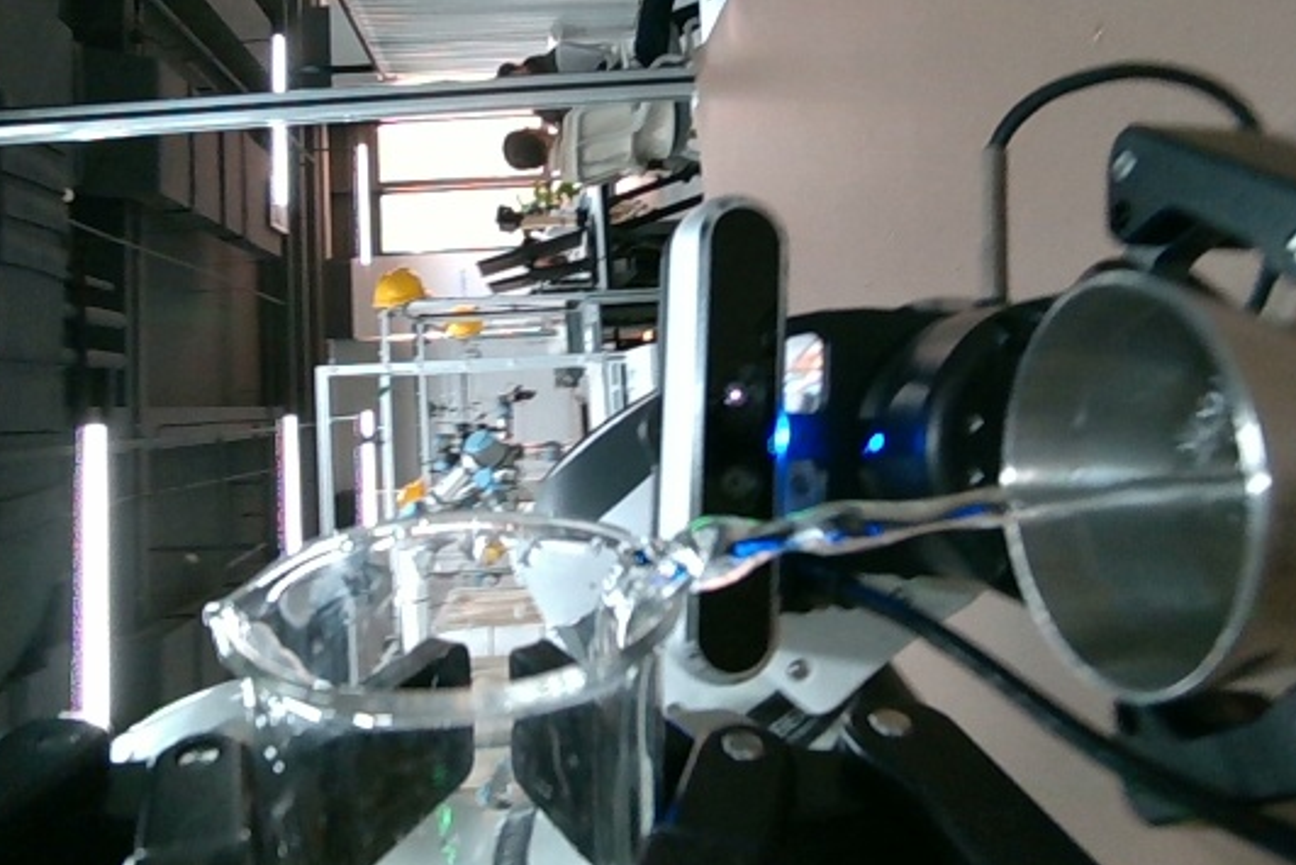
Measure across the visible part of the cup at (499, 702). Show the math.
True size ~ 4.7 cm
Edge pixels: (247, 702), (658, 702)
Size in the image = 658 - 247 = 411 px
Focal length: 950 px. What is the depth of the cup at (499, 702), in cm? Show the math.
Depth = focal length * true size / size in the image = 950 * 4.7 / 411 = 10.9 cm
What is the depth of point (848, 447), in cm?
20.3
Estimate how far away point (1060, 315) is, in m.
0.176
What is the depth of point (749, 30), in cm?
102.8
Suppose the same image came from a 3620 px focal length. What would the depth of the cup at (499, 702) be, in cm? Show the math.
Depth = focal length * true size / size in the image = 3620 * 4.7 / 411 = 41.4 cm
